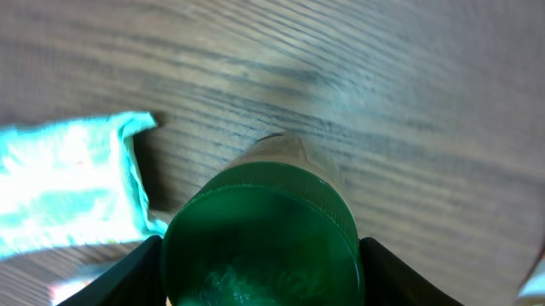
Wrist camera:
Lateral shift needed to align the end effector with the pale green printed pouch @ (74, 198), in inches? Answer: Around 4.2 in left.
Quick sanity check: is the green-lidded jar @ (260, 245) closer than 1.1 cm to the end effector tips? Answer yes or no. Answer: No
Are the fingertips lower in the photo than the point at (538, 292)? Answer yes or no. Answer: No.
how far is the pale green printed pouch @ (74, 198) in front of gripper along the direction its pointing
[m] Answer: 0.053 m more.
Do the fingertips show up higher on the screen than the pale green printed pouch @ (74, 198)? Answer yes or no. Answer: No.
